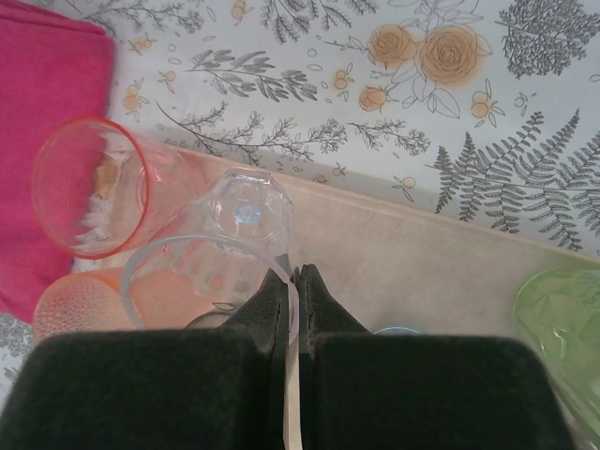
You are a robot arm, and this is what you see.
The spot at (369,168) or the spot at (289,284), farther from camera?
the spot at (369,168)
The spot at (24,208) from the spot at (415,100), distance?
12.6 inches
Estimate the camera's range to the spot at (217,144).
11.6 inches
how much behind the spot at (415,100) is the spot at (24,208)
1.7 inches
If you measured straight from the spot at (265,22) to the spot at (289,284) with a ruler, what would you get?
9.4 inches
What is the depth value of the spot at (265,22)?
11.0 inches
